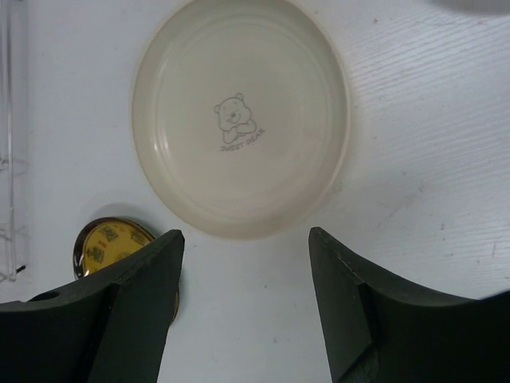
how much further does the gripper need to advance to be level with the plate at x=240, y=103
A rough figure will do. around 0.16 meters
